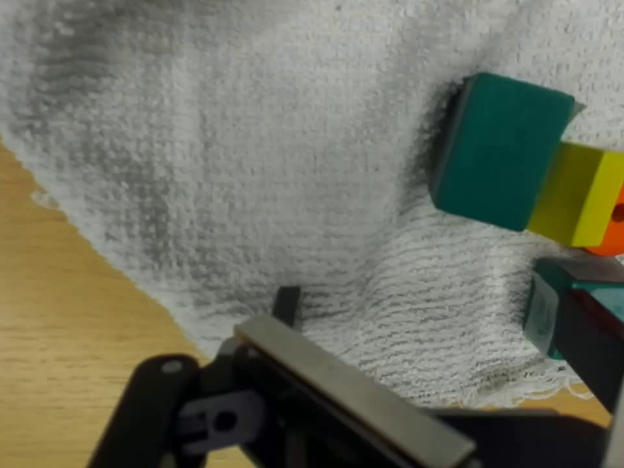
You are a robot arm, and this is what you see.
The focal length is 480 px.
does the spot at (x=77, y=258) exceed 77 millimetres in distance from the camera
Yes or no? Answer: yes
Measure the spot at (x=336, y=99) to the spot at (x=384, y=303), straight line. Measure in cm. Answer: 7.7 centimetres
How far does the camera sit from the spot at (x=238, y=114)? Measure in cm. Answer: 15.3 centimetres
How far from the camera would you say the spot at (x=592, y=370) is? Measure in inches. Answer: 5.3 inches
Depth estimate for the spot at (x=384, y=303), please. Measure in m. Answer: 0.179 metres
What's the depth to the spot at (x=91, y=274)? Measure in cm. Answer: 17.5 centimetres
